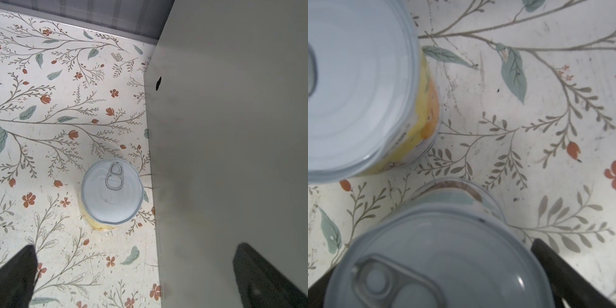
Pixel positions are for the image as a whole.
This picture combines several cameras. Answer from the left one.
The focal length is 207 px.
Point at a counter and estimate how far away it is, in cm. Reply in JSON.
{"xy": [43, 211], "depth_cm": 26.9}
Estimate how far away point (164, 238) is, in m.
0.266
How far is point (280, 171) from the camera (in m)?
0.122
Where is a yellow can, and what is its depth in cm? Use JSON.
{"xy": [111, 196], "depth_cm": 24.1}
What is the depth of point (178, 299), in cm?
22.3
